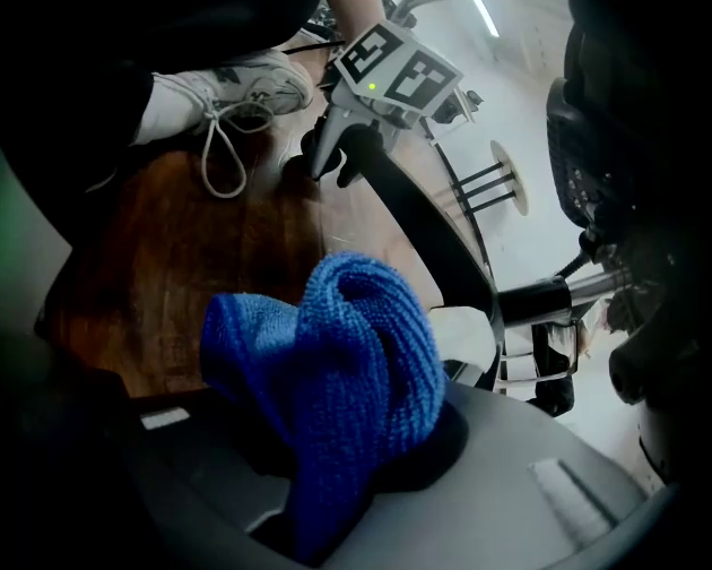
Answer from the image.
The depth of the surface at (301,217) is 21.0cm.
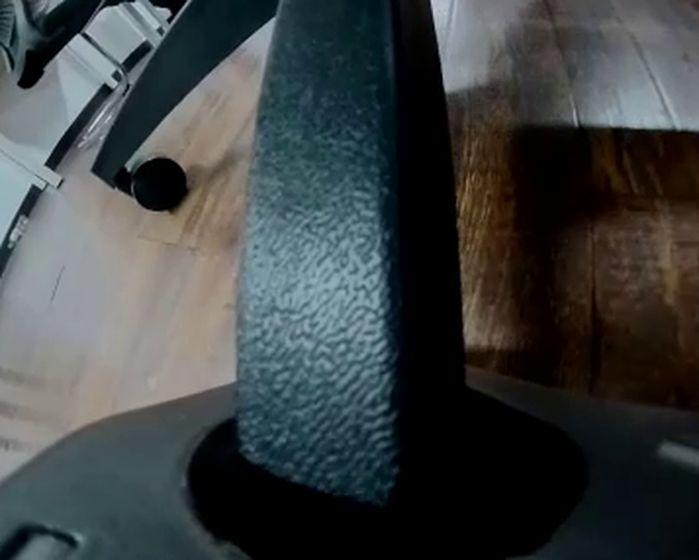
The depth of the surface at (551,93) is 14.1cm.
